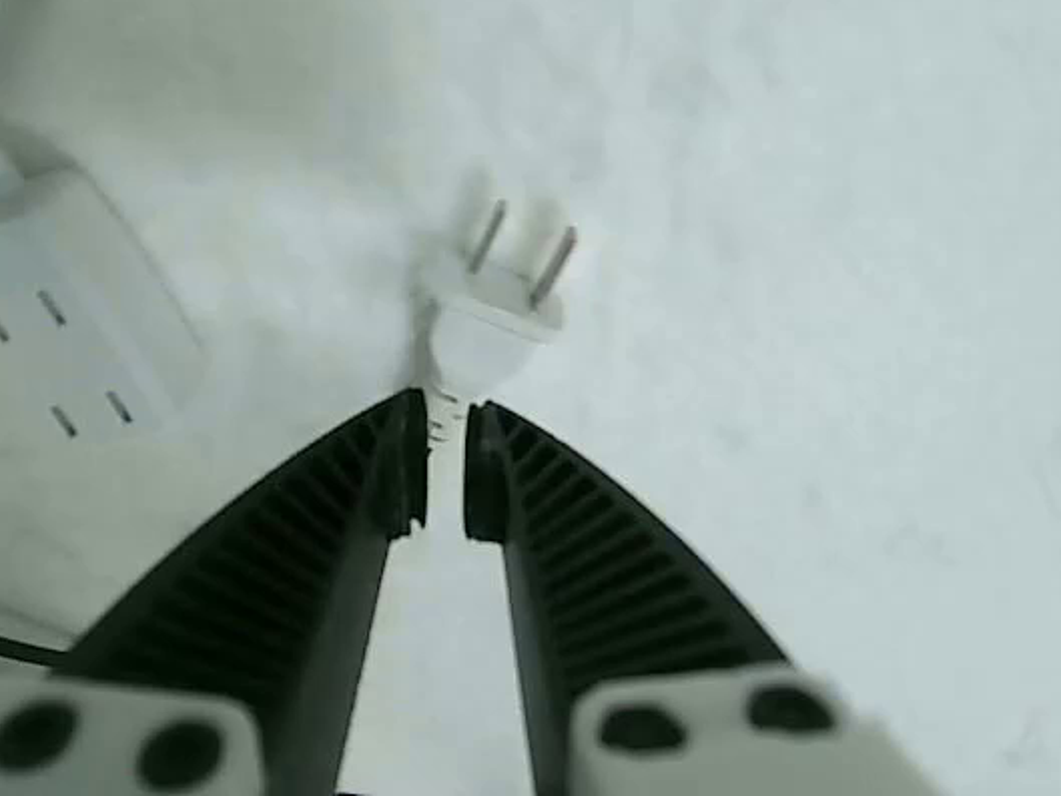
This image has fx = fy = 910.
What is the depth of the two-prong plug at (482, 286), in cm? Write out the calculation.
True size ≈ 2.4 cm
Edge pixels: (452, 254), (538, 346)
Size in pixels = sqrt((538 - 452)^2 + (346 - 254)^2) = 126 px
Distance = focal length * true size / size in pixels = 910 * 2.4 / 126 = 17.3 cm
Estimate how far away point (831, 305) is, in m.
0.17
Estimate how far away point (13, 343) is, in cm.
16.0
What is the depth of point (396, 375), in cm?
18.5
